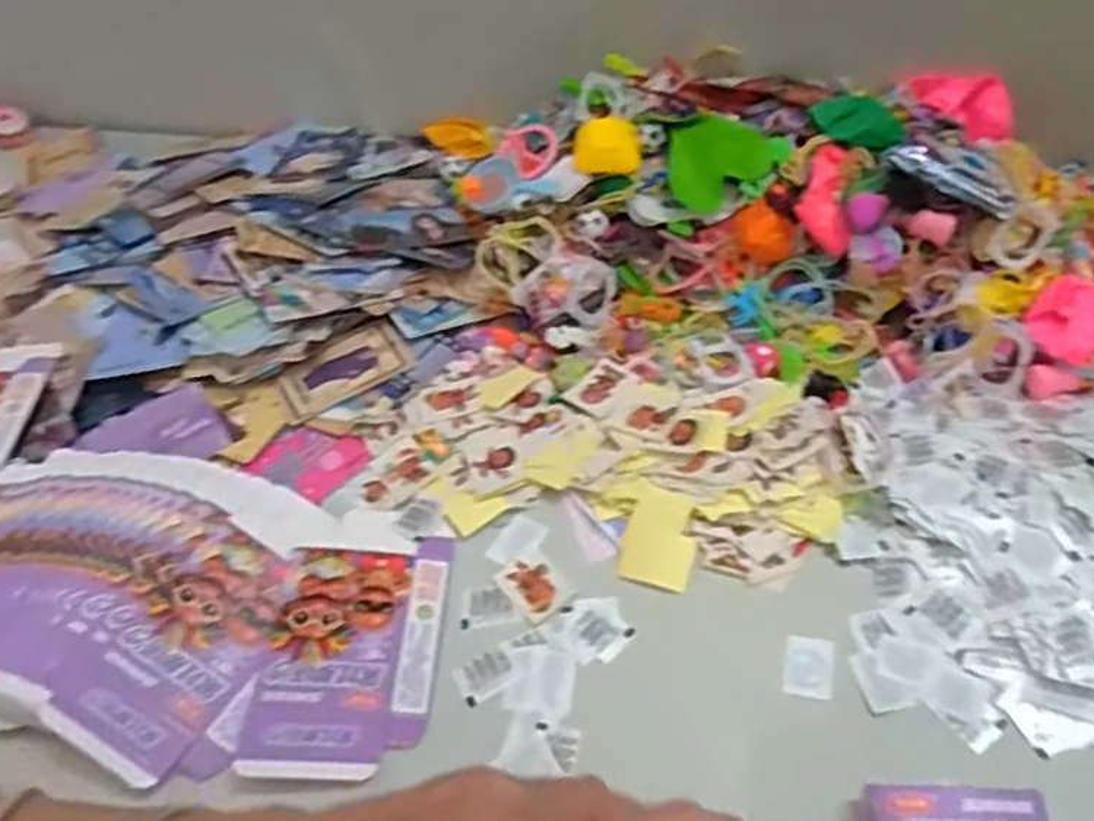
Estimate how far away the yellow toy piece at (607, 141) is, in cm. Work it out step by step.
Endpoints: (572, 145), (641, 145)
Actual size ≈ 4.8 cm
Apparent size = 641 - 572 = 69 px
Focal length ≈ 840 px
Distance = focal length · actual size / apparent size = 840 · 4.8 / 69 = 58.4 cm
